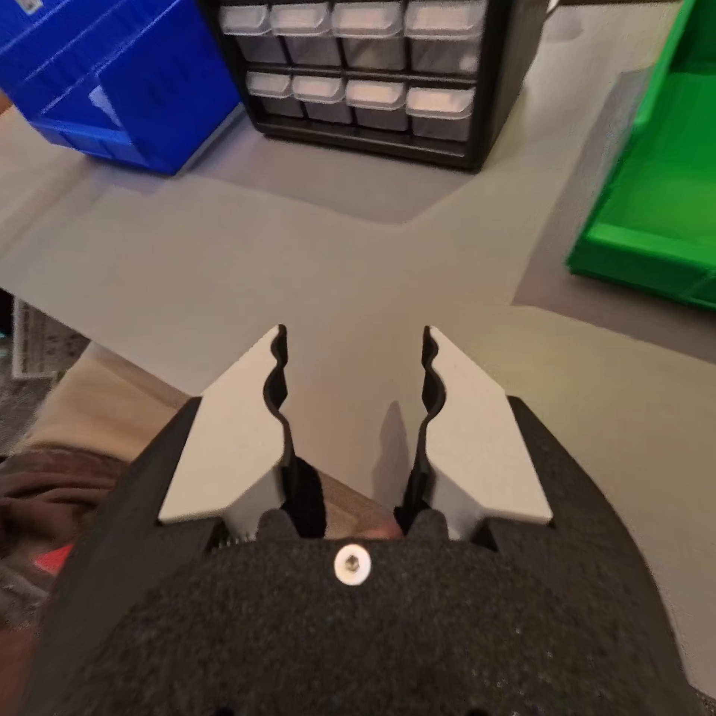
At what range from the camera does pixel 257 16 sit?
0.25 metres

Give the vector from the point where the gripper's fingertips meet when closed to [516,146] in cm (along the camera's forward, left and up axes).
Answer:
(12.9, -14.9, 18.2)

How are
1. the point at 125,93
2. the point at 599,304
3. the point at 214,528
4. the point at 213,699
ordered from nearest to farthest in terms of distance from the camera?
the point at 213,699 → the point at 214,528 → the point at 599,304 → the point at 125,93

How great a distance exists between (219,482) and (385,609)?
4.2 centimetres

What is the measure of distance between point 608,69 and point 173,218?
47.1cm

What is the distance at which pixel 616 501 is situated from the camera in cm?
16.5

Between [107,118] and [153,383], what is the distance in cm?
42.2

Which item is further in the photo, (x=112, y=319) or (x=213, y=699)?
(x=112, y=319)

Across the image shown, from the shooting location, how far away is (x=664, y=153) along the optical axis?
244 millimetres

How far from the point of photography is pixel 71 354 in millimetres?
664

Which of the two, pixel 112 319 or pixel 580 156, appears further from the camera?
pixel 112 319

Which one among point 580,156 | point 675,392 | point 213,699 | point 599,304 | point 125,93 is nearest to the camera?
point 213,699

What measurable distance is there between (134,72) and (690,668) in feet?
1.89

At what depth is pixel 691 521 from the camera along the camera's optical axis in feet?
0.51

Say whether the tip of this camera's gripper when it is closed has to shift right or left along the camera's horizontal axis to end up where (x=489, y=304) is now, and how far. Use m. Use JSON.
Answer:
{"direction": "right", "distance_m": 0.099}

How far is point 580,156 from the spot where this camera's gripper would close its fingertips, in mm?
275

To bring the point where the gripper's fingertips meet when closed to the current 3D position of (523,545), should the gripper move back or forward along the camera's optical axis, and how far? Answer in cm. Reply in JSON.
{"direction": "back", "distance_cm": 9.7}

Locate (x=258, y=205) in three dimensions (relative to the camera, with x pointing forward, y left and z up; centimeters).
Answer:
(31.6, 10.5, 16.0)

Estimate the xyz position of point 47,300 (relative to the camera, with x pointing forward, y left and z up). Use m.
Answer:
(0.318, 0.328, 0.061)

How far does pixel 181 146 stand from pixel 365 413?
0.39 meters

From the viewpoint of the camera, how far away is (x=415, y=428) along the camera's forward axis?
200 mm

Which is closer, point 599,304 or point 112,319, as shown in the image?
point 599,304

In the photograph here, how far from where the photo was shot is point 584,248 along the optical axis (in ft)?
0.59

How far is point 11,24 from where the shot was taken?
60.0 centimetres

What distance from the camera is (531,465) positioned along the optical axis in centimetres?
7.0

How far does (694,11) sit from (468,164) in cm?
22.1

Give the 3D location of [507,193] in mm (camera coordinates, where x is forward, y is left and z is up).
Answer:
(262, -130, 143)
